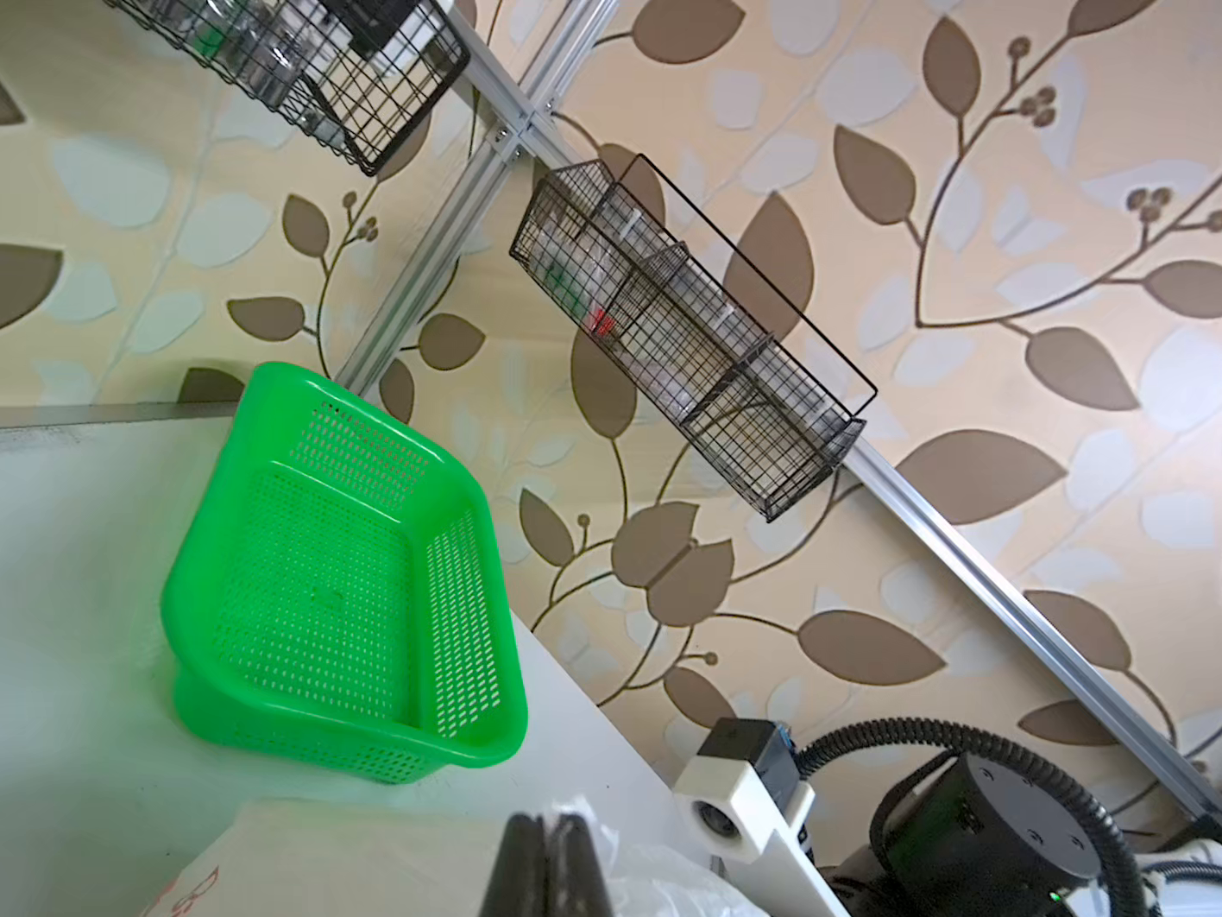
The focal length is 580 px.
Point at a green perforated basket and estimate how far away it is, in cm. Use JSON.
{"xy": [335, 610], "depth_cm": 52.2}
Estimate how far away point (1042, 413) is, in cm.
57.7
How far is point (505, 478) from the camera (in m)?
0.787
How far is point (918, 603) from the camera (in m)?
0.644
